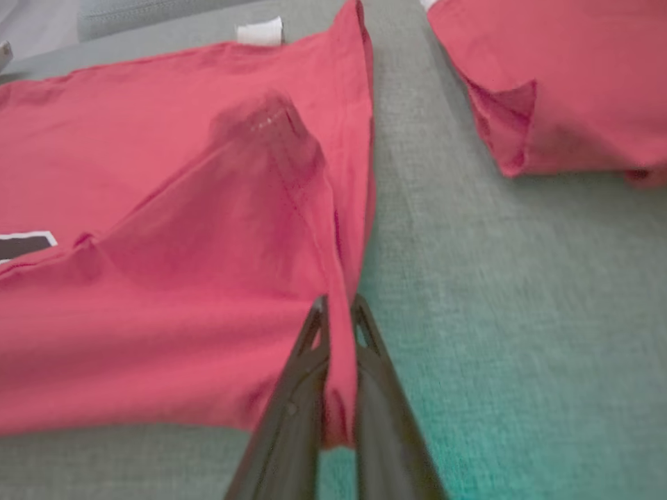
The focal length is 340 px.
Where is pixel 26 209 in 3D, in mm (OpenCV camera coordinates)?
(-152, -20, 168)

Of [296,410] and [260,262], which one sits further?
[260,262]

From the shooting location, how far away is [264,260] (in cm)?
12.2

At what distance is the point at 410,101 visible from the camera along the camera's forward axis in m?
0.18

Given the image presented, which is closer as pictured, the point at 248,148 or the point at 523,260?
the point at 248,148

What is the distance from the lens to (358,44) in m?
0.19

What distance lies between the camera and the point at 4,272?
0.14 meters

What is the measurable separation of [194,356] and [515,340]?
11.3 centimetres

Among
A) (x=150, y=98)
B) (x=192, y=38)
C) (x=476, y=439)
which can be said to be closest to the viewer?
(x=476, y=439)

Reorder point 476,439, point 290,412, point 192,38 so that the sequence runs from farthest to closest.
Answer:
point 192,38, point 476,439, point 290,412

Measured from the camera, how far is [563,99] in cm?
12.3

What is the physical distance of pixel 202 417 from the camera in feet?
0.35

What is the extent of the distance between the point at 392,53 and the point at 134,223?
175 millimetres

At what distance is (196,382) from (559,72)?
0.17m

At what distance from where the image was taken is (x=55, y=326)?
12.3 cm

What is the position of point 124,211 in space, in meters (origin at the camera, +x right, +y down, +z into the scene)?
(-0.095, -0.017, 0.156)

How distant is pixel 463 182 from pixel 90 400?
6.63 inches

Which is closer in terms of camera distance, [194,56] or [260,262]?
[260,262]

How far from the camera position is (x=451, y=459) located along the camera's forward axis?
102 mm

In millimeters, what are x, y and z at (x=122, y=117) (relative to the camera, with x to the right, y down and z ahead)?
(-121, -77, 201)

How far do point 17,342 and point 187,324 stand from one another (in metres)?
0.07

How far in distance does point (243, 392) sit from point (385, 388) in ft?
0.18

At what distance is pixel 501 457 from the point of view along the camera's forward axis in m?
0.10
